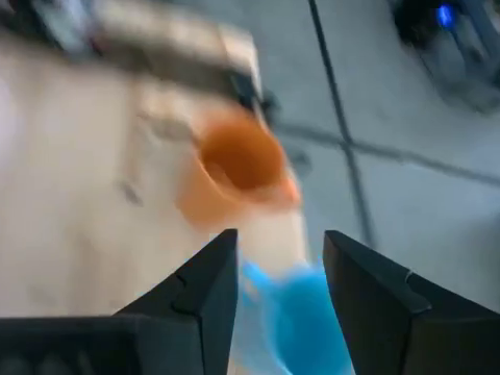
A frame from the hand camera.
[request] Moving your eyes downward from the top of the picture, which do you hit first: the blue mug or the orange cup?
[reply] The orange cup.
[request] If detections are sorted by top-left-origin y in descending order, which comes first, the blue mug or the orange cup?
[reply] The blue mug.
